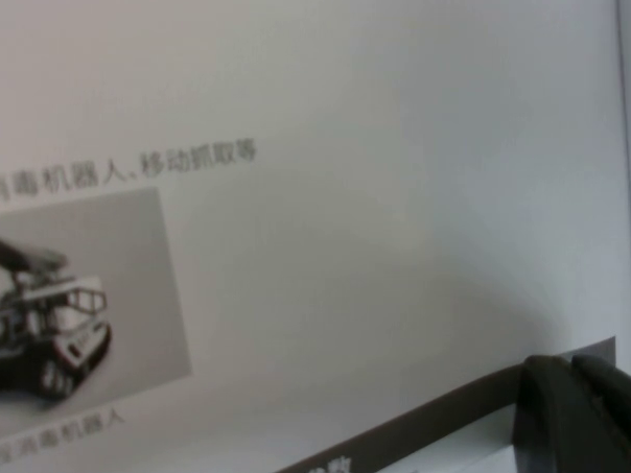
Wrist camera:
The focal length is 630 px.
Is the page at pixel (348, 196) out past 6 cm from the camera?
yes
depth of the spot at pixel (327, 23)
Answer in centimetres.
~9.2 cm
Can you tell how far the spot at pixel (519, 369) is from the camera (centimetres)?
~11.6 cm
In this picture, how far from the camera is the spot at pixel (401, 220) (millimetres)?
~101 mm
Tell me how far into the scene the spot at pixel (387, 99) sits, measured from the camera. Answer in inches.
~3.9 in
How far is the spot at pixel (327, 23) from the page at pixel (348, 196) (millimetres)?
~25 mm
